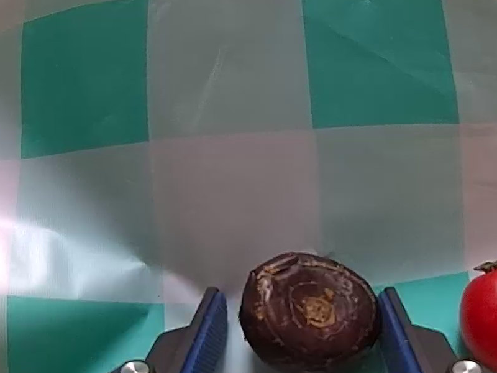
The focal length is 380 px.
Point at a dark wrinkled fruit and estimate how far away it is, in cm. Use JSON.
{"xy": [305, 313], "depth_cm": 10.2}
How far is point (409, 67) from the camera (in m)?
0.135
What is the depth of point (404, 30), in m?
0.133
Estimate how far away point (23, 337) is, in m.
0.092
